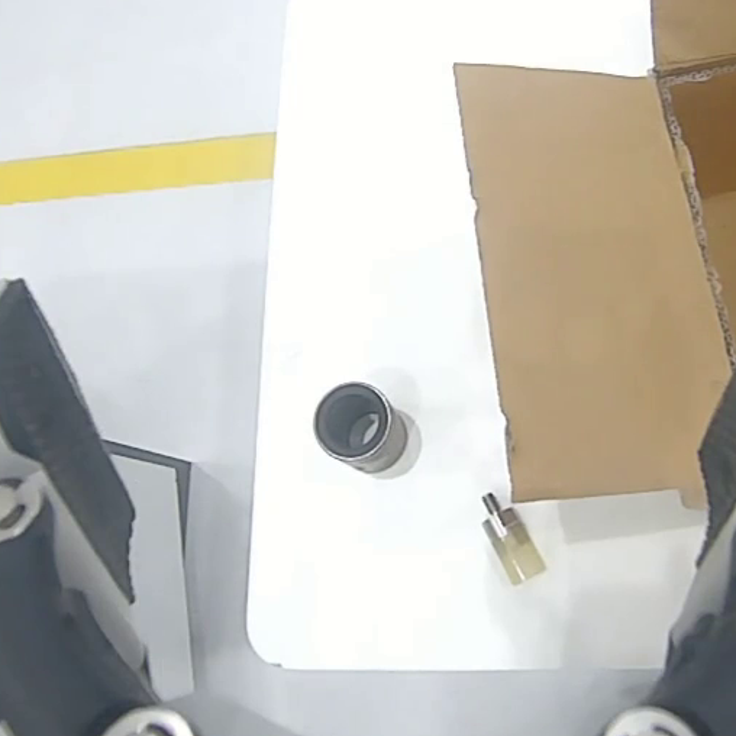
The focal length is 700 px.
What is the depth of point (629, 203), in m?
0.36
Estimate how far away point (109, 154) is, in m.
1.36
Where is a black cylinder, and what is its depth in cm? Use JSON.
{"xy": [364, 428], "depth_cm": 45.0}
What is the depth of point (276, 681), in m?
1.02
